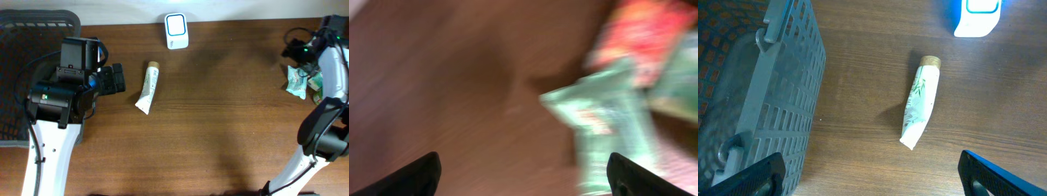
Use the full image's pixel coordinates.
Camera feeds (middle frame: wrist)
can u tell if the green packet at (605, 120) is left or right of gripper Right.
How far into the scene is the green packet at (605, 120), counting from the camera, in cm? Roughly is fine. 18 cm.
